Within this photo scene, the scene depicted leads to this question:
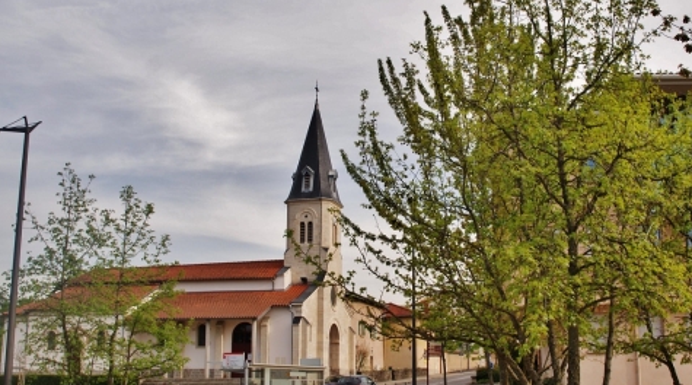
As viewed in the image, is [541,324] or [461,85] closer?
[541,324]

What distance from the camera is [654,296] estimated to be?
11.1 meters

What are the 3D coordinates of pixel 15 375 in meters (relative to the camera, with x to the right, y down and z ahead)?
(-22.11, 12.25, 55.65)

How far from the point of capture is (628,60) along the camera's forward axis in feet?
39.5

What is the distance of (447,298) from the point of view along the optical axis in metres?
13.8

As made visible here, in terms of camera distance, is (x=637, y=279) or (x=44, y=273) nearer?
(x=637, y=279)

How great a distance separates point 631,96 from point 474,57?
2.89 m

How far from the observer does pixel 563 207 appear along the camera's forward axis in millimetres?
11692

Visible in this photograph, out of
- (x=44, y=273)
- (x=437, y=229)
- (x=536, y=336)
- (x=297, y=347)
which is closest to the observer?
(x=536, y=336)

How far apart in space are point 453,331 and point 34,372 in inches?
392

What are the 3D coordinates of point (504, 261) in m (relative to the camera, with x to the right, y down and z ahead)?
(2.23, 0.97, 11.20)

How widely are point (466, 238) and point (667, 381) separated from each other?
59.9ft

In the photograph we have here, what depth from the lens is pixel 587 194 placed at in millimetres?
11552

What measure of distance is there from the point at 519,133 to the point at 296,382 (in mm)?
15354

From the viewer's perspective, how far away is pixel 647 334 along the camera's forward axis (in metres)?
16.2

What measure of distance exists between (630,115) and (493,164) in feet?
7.46

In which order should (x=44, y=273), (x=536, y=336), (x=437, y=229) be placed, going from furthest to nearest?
(x=44, y=273), (x=437, y=229), (x=536, y=336)

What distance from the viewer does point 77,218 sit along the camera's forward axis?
17.4 metres

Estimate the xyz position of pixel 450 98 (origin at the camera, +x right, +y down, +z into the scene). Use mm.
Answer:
(1788, -1600, 13610)

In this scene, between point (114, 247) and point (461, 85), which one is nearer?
point (461, 85)

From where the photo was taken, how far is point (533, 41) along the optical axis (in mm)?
12503

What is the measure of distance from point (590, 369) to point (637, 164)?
17.8 m

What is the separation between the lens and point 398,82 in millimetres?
14434
